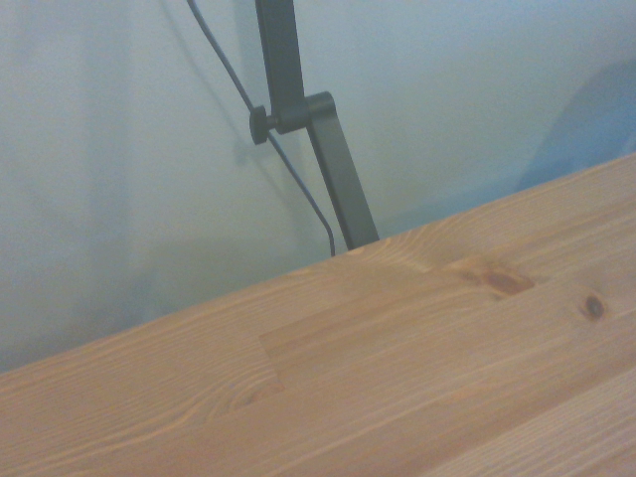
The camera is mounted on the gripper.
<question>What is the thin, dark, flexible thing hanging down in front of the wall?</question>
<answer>It looks like a cable or cord.</answer>
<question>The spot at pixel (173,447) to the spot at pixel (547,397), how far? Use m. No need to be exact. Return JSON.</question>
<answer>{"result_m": 0.23}</answer>
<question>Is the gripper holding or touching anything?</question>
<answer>No gripper can be seen in the photo, and nothing is shown being held.</answer>
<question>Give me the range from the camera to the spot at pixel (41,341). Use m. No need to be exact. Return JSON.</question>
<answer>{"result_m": 0.76}</answer>
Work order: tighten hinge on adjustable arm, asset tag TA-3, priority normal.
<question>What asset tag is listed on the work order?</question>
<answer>The asset tag listed is TA-3.</answer>
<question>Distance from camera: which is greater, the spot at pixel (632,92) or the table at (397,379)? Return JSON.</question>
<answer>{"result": "spot at pixel (632,92)"}</answer>
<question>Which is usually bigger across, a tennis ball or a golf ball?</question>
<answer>A tennis ball is bigger across than a golf ball.</answer>
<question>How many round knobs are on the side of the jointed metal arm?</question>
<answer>One knob.</answer>
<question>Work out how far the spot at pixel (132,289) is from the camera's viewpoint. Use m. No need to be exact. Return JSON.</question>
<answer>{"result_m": 0.77}</answer>
